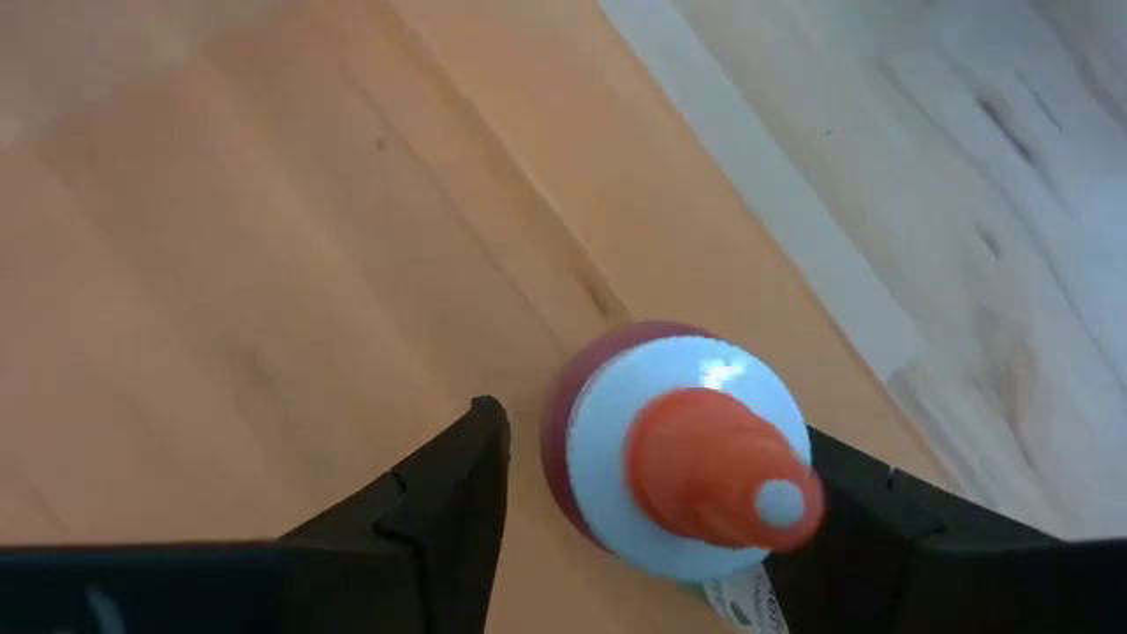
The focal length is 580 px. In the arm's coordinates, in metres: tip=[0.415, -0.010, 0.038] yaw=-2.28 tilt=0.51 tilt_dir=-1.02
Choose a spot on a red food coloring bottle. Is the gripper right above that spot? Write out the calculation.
Red food coloring bottle: pixel (678, 449)
Spot straight below the gripper: (621, 418)
Error right in the image ≈ -0.005 m, after correcting for the viewing angle (in raw pixels, the point is right of the landing spot)
Error up in the image ≈ -0.002 m
Image right, in the arm's axes = (cos(yaw), sin(yaw)) = (cos(-2.28), sin(-2.28)) = (-0.651, -0.759)
Image up, in the arm's axes = (-sin(yaw), cos(yaw)) = (0.759, -0.651)
Move = error right × image right + error up × image up = -0.005 × (-0.651, -0.759) + (-0.002) × (0.759, -0.651) = (0.002, 0.005) m
Goal = tip + move = (0.415, -0.010) + (0.002, 0.005) = (0.417, -0.005) m
Distance to move = √(0.002² + 0.005²) = 0.005 m
Lined up (within 0.02 m)? 0.005 < 0.02, so yes
